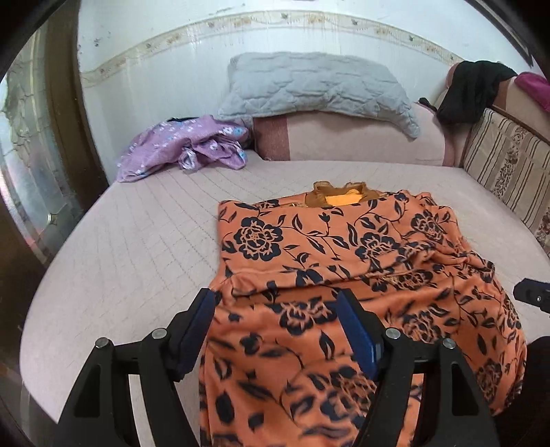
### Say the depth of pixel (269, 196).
It's 0.430 m away.

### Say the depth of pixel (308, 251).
It's 0.279 m away.

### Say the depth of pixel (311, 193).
It's 0.397 m away.

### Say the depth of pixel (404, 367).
It's 0.051 m away.

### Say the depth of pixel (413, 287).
It's 0.236 m away.

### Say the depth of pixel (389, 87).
It's 0.462 m away.

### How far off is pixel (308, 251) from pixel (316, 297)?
Close to 0.078 m.

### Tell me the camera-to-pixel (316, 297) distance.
It's about 0.214 m away.

